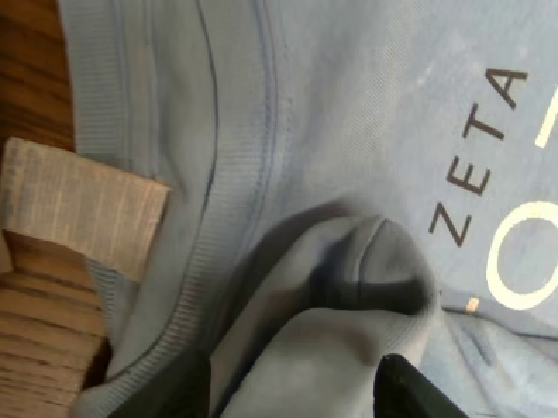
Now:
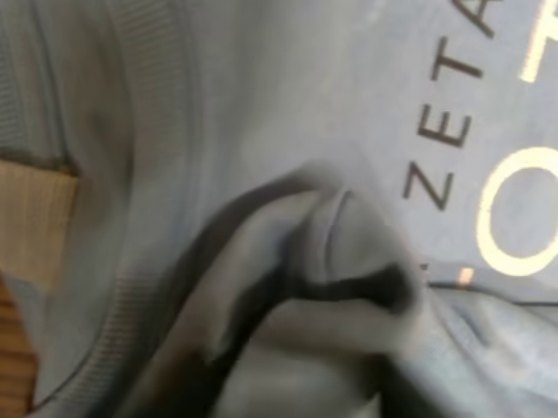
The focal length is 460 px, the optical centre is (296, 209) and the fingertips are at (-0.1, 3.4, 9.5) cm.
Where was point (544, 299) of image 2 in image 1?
[536, 331]
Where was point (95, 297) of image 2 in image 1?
[170, 289]
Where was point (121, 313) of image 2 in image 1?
[189, 305]
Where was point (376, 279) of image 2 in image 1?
[400, 292]
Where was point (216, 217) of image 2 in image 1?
[273, 230]
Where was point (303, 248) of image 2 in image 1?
[343, 259]
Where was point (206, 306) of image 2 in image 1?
[259, 306]
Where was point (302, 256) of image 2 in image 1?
[341, 266]
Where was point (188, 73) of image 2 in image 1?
[269, 111]
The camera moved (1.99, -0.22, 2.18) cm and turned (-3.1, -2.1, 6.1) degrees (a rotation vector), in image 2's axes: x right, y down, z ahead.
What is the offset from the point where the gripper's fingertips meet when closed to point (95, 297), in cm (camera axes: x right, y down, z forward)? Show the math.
In image 1: (170, 289)
Lens distortion: small
Corrected for the turn = (170, 289) rotated by (3.1, 2.1, -6.1) degrees = (197, 275)
Parallax in x = 197 − 95 = 102 px
Pixels from centre = 197 − 296 = -99 px
Depth = (focal length × move right − pixels from centre × move ahead) ÷ parallax = (460 × 1.99 − (-99) × 2.18) ÷ 102 = (915.4 − (-215.82)) ÷ 102 = 1131.22 ÷ 102 = 11.1 cm
Right of the camera = (x − centre x) × depth ÷ focal length = (95 − 296) × 11.1 ÷ 460 = -4.9 cm
Down from the camera = (y − centre y) × depth ÷ focal length = (297 − 209) × 11.1 ÷ 460 = 2.1 cm
From the fingertips = (right, down, depth) − fingertips = (-4.9, 2.1, 11.1) − (-0.1, 3.4, 9.5) = (-4.8, -1.3, 1.6) cm
Between the fingers? no
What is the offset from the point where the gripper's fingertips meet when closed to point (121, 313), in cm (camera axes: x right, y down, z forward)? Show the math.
In image 1: (189, 305)
Lens distortion: small
Corrected for the turn = (189, 305) rotated by (3.1, 2.1, -6.1) degrees = (217, 288)
Parallax in x = 217 − 121 = 96 px
Pixels from centre = 217 − 296 = -79 px
Depth = (focal length × move right − pixels from centre × move ahead) ÷ parallax = (460 × 1.99 − (-79) × 2.18) ÷ 96 = (915.4 − (-172.22)) ÷ 96 = 1087.62 ÷ 96 = 11.3 cm
Right of the camera = (x − centre x) × depth ÷ focal length = (121 − 296) × 11.3 ÷ 460 = -4.3 cm
Down from the camera = (y − centre y) × depth ÷ focal length = (313 − 209) × 11.3 ÷ 460 = 2.6 cm
From the fingertips = (right, down, depth) − fingertips = (-4.3, 2.6, 11.3) − (-0.1, 3.4, 9.5) = (-4.2, -0.8, 1.8) cm
Between the fingers? no
